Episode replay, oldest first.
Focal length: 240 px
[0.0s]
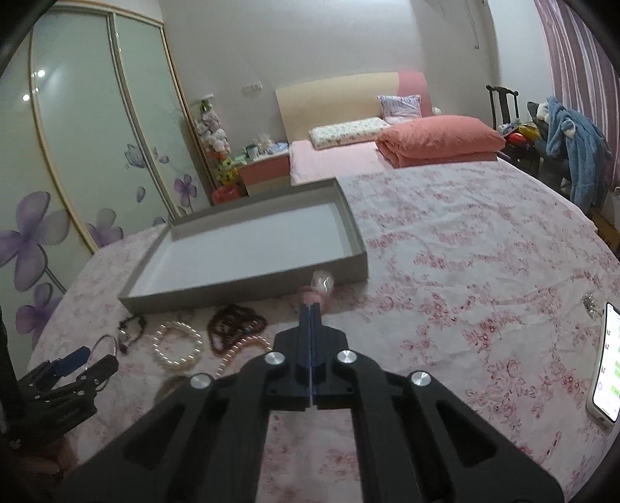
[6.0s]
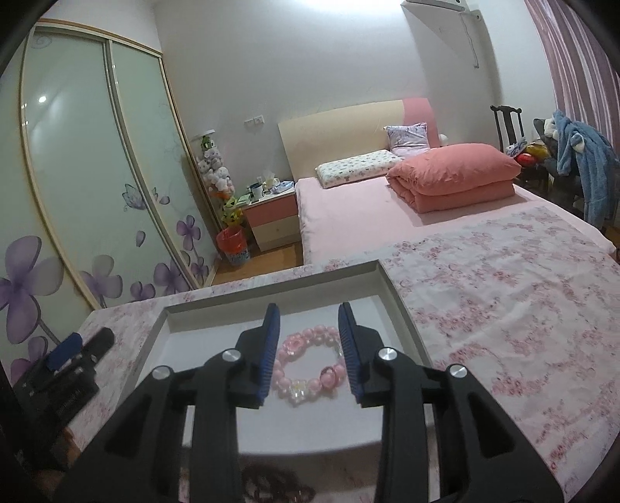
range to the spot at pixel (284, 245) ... 2125 millimeters
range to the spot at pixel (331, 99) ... 1839 millimeters
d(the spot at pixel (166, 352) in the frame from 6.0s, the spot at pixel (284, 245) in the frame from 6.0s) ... 1856 millimeters
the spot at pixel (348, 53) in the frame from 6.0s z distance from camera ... 1616 millimeters
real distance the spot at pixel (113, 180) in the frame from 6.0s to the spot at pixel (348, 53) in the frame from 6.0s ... 2164 millimeters
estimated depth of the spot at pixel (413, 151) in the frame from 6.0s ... 1766 millimeters
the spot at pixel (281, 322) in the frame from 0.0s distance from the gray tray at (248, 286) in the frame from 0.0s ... 48 millimeters
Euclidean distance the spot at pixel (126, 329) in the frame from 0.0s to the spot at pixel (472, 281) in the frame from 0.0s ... 432 millimeters
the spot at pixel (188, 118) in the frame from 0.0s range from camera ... 1836 millimeters
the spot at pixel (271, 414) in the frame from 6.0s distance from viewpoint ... 183 millimeters
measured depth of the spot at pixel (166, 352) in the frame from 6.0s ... 280 millimeters
